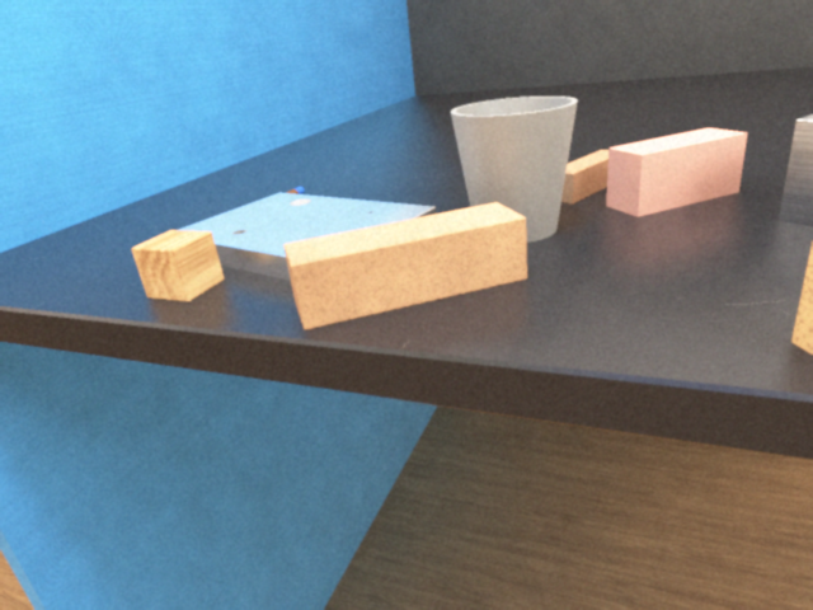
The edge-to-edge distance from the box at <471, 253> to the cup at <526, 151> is 0.024 m.
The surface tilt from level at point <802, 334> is 90 degrees.
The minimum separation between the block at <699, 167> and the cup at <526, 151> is 0.047 m.
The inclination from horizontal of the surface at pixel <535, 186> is 82 degrees.
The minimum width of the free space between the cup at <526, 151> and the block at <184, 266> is 0.171 m.
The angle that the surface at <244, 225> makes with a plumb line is 87 degrees.
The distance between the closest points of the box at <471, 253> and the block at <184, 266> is 0.072 m.
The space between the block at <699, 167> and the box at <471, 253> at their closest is 0.121 m.
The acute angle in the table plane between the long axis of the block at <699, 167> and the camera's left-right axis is 21 degrees.
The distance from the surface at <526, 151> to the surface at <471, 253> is 0.085 m.
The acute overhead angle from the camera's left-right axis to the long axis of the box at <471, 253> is 17 degrees.
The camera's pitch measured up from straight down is 65 degrees.
